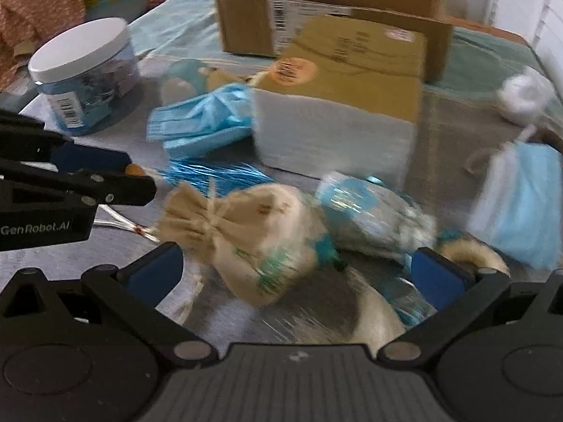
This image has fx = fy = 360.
direct distance the white-lidded jar at (86,69)–the cardboard box at (338,104) (millimeters)	198
required jaw opening for the cardboard box at (338,104) (millimeters)	93
greater camera distance (the white-lidded jar at (86,69), the cardboard box at (338,104))	white-lidded jar
